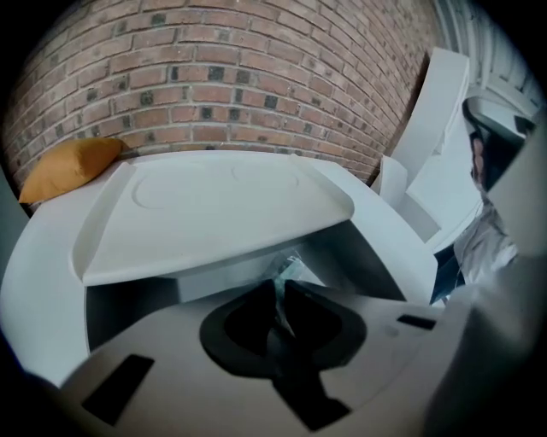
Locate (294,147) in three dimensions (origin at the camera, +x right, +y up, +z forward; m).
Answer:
(0.080, 0.293, 0.490)

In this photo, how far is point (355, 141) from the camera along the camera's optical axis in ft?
1.898

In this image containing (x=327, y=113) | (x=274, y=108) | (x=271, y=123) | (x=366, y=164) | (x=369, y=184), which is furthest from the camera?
(x=369, y=184)

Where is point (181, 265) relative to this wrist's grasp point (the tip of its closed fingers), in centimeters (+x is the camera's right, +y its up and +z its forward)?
(-6.7, 2.3, -4.1)

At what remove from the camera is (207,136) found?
335 mm

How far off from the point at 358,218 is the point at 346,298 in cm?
26.5

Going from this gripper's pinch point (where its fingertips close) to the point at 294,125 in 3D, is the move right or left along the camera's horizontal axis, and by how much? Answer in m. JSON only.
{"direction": "right", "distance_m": 0.065}

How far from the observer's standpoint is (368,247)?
11.9cm

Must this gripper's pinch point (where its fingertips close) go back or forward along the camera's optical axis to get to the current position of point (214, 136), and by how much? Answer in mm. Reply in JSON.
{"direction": "forward", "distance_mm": 235}

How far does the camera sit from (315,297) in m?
0.073

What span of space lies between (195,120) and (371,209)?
0.579m

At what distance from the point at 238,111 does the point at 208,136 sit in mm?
122

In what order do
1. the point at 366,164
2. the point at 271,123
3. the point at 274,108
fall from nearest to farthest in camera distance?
the point at 274,108
the point at 271,123
the point at 366,164

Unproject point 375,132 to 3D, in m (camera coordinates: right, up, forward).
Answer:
(0.611, 0.522, 0.581)

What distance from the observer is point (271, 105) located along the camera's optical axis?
339mm

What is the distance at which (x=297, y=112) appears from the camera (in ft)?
1.258

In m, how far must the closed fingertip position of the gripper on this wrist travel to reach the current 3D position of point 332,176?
0.428

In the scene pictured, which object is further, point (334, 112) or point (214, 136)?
point (334, 112)

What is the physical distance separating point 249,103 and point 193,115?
16.8 centimetres

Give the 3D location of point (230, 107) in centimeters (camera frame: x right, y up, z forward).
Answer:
(-13.2, 32.9, 30.1)

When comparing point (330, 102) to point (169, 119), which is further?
point (330, 102)

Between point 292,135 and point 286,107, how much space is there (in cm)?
10.9

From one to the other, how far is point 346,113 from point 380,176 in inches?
12.63

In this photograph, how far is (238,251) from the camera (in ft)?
0.285

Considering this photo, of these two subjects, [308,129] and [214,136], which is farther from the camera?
[308,129]

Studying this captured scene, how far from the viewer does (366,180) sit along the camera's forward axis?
91.9 cm

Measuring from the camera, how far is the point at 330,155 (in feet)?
1.950
